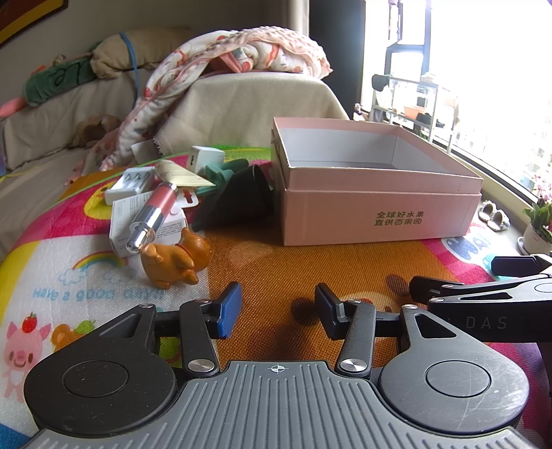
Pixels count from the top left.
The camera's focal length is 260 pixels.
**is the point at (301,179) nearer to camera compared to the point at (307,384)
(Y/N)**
N.

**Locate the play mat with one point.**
(293,262)

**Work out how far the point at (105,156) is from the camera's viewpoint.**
22.0 in.

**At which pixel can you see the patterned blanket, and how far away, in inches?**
(241,51), 15.2 in

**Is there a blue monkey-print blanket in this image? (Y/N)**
N.

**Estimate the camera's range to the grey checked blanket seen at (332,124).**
Grey checked blanket not visible.

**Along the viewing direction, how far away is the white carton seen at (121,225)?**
7.5 in.

